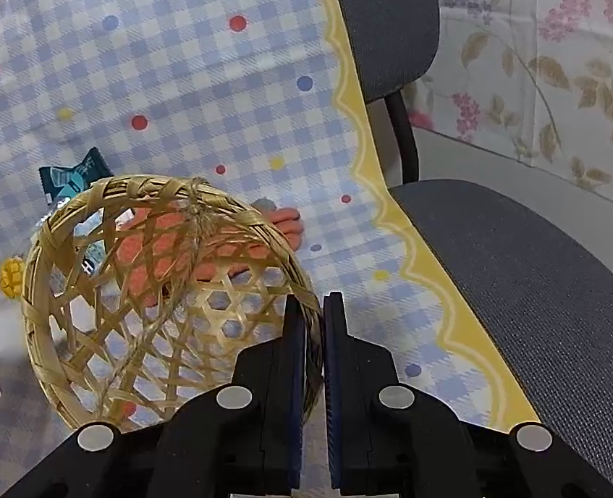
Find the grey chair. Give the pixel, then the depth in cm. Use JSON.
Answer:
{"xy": [522, 270], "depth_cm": 30.4}

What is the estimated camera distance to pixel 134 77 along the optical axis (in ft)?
1.205

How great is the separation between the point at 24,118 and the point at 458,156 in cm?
55.3

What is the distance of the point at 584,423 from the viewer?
204 mm

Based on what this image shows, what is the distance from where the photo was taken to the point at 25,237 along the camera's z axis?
1.322 feet

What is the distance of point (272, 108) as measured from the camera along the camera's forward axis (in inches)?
16.06

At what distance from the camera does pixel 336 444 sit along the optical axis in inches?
3.00

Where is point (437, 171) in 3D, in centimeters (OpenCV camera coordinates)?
(20.1, -11.7, 65.7)

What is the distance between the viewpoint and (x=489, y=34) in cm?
45.5

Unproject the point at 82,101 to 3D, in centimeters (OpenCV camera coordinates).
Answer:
(-21.2, -13.3, 36.5)

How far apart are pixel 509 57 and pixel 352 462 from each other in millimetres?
513

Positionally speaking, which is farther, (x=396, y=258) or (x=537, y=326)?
(x=396, y=258)

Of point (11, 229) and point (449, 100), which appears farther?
point (449, 100)

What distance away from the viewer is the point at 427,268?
334 mm

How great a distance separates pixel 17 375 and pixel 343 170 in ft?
1.171

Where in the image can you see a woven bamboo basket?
[133,306]

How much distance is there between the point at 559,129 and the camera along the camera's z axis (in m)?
0.445

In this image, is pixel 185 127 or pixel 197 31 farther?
pixel 185 127

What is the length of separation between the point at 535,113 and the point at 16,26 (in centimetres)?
57.4
